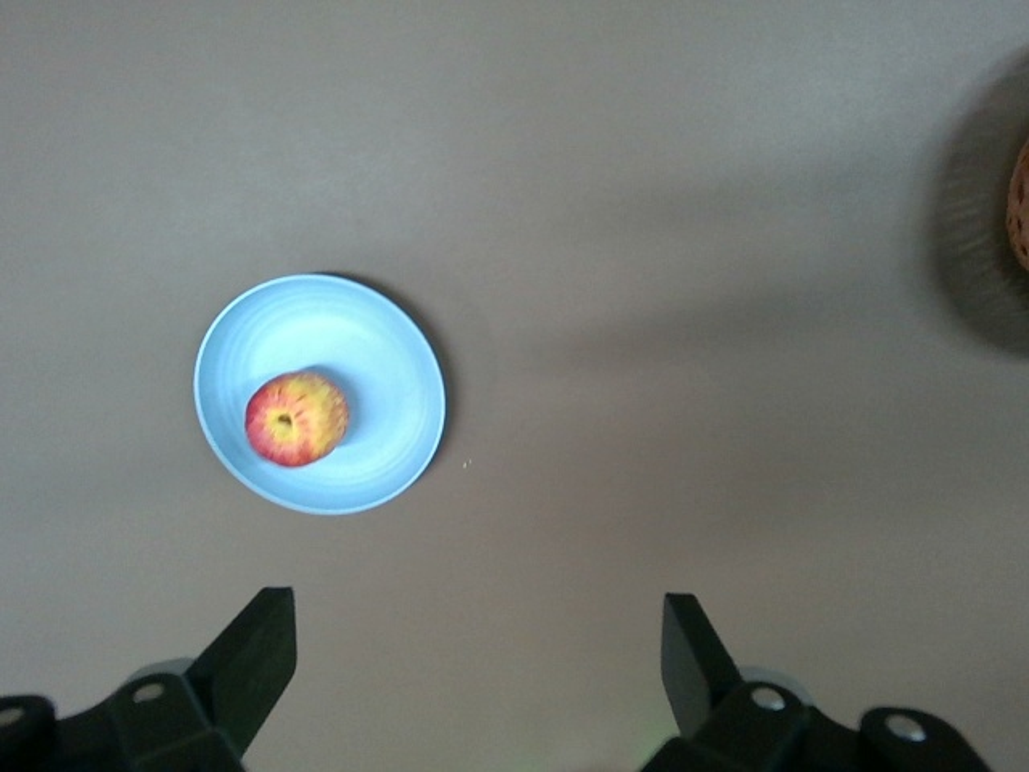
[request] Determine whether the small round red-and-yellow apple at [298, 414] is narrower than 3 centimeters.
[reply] No
